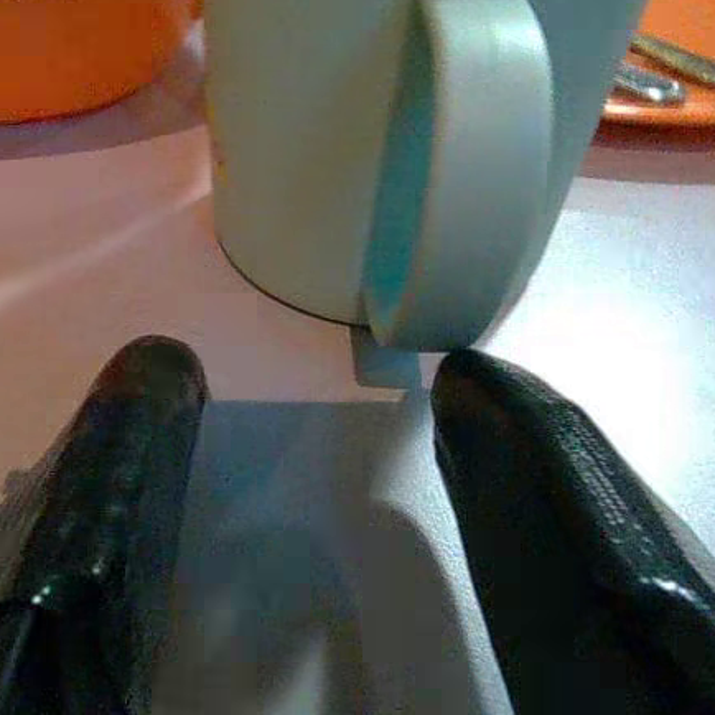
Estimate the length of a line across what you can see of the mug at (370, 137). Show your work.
Actual span ≈ 6.7 cm
Endpoints: (211, 137), (590, 137)
Span in the image = 590 − 211 = 379 px
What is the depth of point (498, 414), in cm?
8.2
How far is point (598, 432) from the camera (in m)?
0.073
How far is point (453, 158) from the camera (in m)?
0.077
